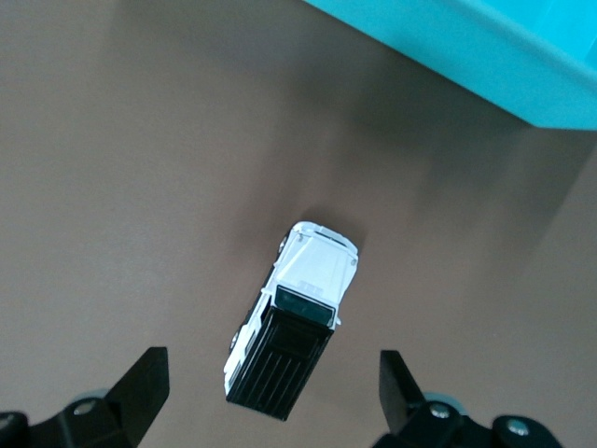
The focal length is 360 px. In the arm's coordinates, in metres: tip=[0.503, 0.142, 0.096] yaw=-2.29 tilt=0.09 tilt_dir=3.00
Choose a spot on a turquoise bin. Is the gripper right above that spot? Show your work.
Turquoise bin: pixel (523, 53)
Going straight down, the gripper lands at: (277, 311)
Offset right in the picture: about 0.111 m
Offset up in the picture: about 0.133 m
Picture right, in the arm's axes = (cos(yaw), sin(yaw)) = (cos(-2.29), sin(-2.29)) = (-0.659, -0.752)
Picture up, in the arm's axes = (-sin(yaw), cos(yaw)) = (0.752, -0.659)
Move = offset right * picture right + offset up * picture up = 0.111 * (-0.659, -0.752) + 0.133 * (0.752, -0.659) = (0.027, -0.171) m
New position = tip + move = (0.503, 0.142) + (0.027, -0.171) = (0.530, -0.029) m
Distance to move = sqrt(0.027^2 + (-0.171)^2) = 0.173 m
Lined up (within 0.02 m)? 0.173 >= 0.02, so no
